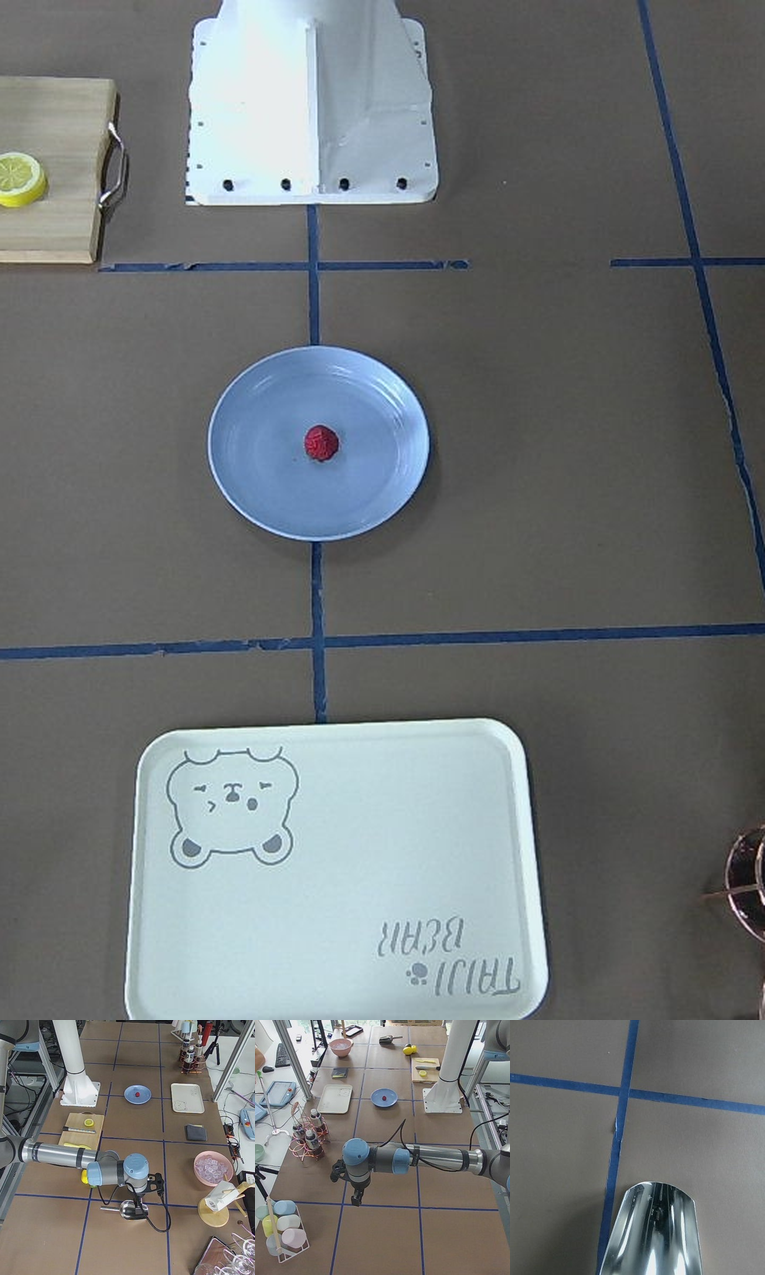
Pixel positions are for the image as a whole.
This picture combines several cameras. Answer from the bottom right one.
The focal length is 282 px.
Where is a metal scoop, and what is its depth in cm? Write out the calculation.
Pixel: (651, 1253)
Edge pixels: (607, 1243), (699, 1243)
Apparent size = 699 − 607 = 92 px
Actual size ≈ 9.3 cm
Depth = focal length × actual size ÷ apparent size = 282 × 9.3 ÷ 92 = 28.5 cm
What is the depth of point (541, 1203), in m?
0.303
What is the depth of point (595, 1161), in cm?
30.5
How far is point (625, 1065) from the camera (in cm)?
30.9
